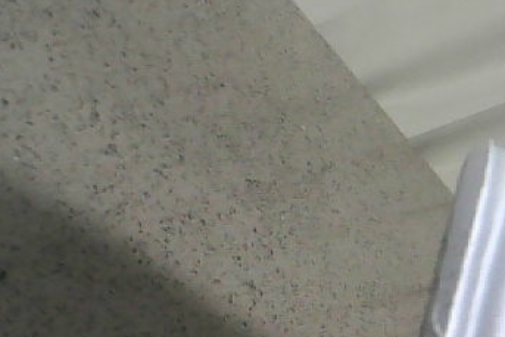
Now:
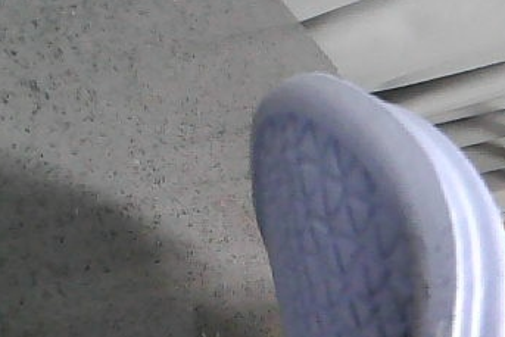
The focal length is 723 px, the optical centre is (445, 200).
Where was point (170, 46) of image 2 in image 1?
[354, 236]
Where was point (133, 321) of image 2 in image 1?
out of view
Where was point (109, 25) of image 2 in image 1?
[309, 225]
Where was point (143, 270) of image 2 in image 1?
out of view
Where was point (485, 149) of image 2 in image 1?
out of view
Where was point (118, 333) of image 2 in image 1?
out of view
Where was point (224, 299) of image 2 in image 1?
out of view
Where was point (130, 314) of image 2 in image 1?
out of view
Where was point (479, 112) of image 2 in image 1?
out of view
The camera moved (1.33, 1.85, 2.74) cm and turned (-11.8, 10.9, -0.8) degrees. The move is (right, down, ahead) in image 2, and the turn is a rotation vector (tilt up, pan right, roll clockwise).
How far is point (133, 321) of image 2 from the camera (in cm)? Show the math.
Match in image 1: out of view, so can't triangulate
Depth by eye ≈ 37.6 cm
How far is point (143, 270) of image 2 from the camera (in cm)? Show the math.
Match in image 1: out of view, so can't triangulate
Depth by eye ≈ 39.4 cm
